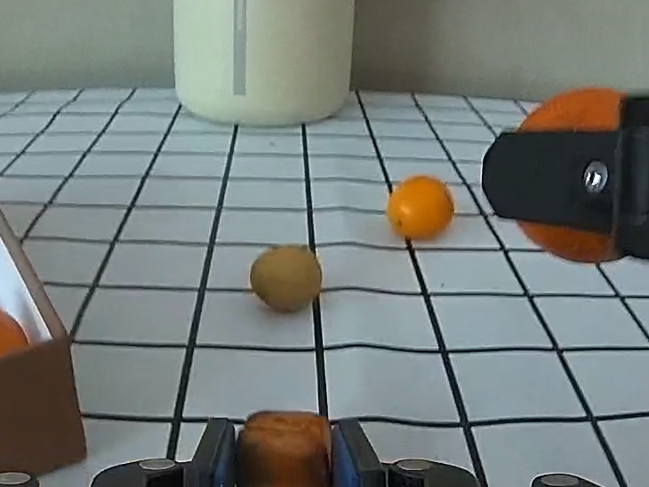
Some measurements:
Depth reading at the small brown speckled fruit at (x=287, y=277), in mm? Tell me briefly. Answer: Looks like 255 millimeters.
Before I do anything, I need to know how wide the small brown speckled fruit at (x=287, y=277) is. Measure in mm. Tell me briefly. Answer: 28 millimeters
